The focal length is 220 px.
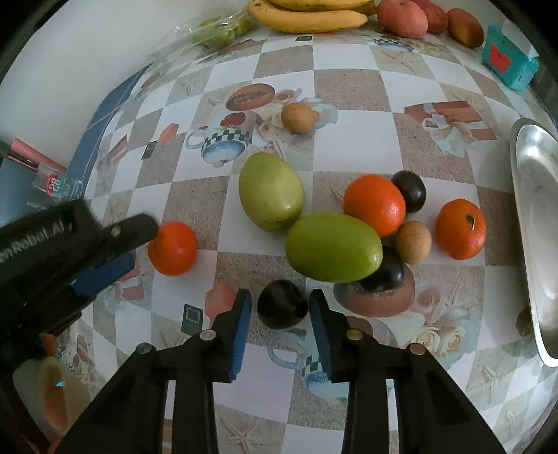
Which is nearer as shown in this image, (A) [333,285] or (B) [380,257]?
(B) [380,257]

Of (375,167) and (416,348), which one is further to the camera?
(375,167)

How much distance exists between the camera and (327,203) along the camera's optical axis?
0.136 m

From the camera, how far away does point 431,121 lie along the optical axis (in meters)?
0.122

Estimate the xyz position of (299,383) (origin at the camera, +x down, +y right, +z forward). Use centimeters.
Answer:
(9.3, 1.4, 11.5)

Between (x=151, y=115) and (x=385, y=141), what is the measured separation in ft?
0.951

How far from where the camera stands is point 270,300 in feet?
0.371

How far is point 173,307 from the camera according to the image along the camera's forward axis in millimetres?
153

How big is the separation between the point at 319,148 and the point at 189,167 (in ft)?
0.383

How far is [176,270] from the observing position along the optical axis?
5.18 inches

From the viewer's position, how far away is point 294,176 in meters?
0.116

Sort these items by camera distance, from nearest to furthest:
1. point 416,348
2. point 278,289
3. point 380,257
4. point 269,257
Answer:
point 416,348 < point 380,257 < point 278,289 < point 269,257

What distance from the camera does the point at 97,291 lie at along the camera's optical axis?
0.106m

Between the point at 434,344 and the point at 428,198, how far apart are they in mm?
96

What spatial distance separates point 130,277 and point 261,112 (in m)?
0.199

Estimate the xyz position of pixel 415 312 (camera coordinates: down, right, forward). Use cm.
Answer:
(4.4, 8.4, 10.6)

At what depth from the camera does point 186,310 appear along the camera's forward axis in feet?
0.488
